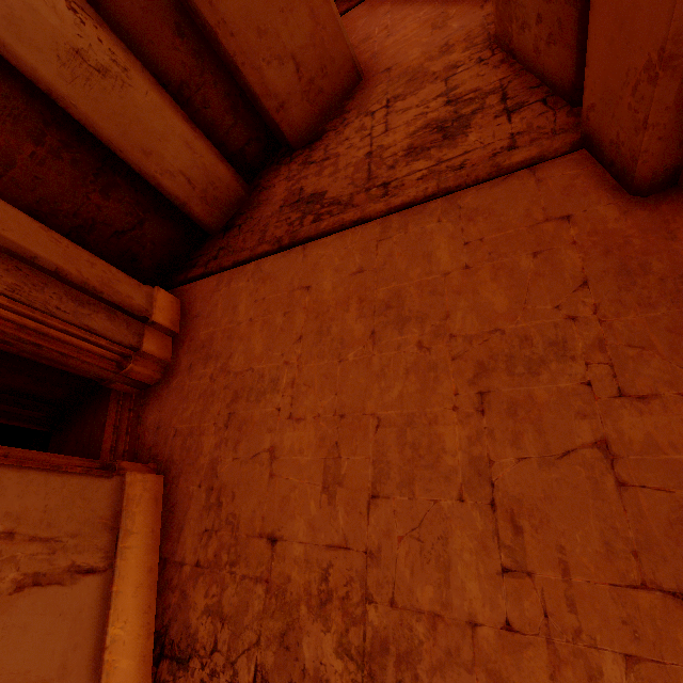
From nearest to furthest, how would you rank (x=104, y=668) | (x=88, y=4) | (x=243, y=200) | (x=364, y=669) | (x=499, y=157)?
(x=364, y=669) < (x=104, y=668) < (x=499, y=157) < (x=88, y=4) < (x=243, y=200)

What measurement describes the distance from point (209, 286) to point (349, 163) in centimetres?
300

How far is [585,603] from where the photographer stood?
2094 millimetres

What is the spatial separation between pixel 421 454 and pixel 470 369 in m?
0.86

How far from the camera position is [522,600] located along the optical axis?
2.23m

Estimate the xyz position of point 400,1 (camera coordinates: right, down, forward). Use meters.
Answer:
(1.19, -6.85, 6.88)

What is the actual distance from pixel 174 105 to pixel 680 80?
5.81 meters

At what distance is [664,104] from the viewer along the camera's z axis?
233cm

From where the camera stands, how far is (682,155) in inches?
104

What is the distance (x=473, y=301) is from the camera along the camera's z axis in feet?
10.9

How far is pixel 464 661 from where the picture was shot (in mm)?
2242

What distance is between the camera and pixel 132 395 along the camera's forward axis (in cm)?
533

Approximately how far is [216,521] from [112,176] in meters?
5.35

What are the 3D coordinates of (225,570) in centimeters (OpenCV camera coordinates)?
(-114, 224, 335)

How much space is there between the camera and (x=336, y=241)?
466 centimetres

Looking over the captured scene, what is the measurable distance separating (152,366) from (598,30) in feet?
20.0

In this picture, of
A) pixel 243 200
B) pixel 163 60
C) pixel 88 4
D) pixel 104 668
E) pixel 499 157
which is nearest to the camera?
pixel 104 668

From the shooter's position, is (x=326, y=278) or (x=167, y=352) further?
(x=167, y=352)

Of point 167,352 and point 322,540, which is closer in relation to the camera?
point 322,540

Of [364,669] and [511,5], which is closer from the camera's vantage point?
[364,669]

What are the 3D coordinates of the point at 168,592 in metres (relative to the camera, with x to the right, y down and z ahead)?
(-1.81, 2.62, 3.55)

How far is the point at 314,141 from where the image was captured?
6.13m

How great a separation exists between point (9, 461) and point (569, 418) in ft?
16.0
